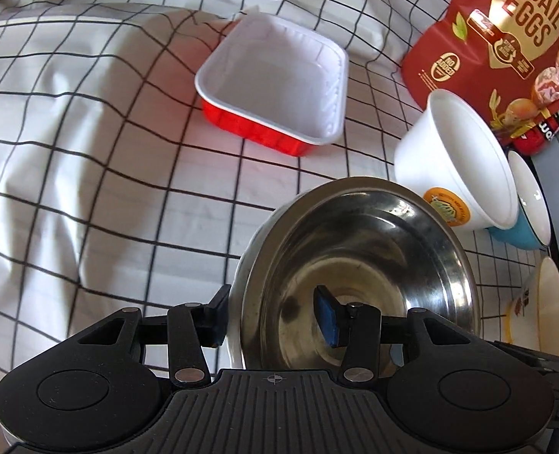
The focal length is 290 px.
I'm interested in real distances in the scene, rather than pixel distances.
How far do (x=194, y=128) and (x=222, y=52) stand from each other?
0.072m

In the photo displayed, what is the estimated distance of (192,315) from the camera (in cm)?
9.3

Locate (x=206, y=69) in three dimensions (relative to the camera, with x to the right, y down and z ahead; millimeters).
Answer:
(-55, -119, 186)

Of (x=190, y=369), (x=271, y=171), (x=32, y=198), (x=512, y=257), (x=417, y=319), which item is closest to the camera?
(x=190, y=369)

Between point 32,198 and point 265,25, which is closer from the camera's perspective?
point 32,198

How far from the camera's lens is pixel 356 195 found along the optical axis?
0.149m

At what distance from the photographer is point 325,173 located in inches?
9.48

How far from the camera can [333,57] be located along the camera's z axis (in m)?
0.277

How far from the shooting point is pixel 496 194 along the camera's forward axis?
242 millimetres

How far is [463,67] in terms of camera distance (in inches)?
10.25

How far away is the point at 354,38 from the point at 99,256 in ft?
1.182

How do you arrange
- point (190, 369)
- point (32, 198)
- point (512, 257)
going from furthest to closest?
1. point (512, 257)
2. point (32, 198)
3. point (190, 369)

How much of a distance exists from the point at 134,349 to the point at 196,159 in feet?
0.528

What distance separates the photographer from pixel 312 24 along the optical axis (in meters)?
0.275

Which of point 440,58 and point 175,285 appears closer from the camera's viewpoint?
point 175,285

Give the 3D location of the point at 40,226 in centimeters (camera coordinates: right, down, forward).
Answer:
(-15.6, 0.0, 13.9)

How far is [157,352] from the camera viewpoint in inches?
5.88

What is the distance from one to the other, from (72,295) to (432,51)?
1.457ft

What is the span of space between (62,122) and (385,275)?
24.7cm

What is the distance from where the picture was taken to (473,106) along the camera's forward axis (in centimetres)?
29.7

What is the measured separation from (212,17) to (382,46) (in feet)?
0.718

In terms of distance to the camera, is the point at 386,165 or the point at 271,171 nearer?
the point at 271,171

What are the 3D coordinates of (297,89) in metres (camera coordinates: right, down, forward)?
(0.018, -0.138, 0.265)
